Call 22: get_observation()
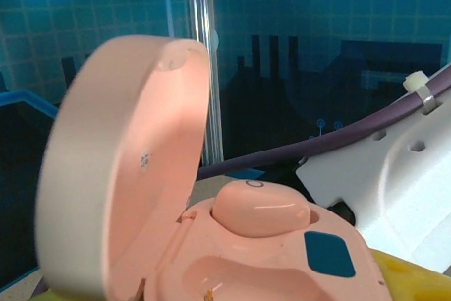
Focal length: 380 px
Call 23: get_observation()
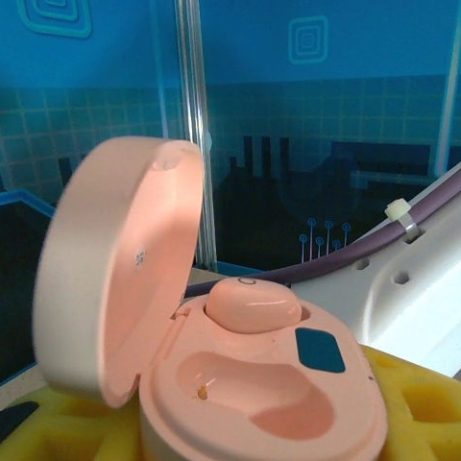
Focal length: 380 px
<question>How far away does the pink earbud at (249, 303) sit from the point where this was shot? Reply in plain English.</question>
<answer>I'd estimate 87 mm.</answer>
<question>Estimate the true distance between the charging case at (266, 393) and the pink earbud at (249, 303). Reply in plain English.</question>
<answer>It's about 23 mm.</answer>
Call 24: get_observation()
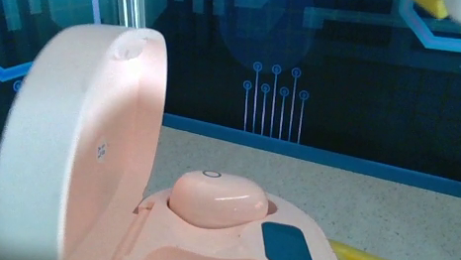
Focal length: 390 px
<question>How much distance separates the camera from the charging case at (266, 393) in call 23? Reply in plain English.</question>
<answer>69 mm or so.</answer>
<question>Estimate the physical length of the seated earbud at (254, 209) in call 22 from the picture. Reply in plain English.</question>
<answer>23 mm end to end.</answer>
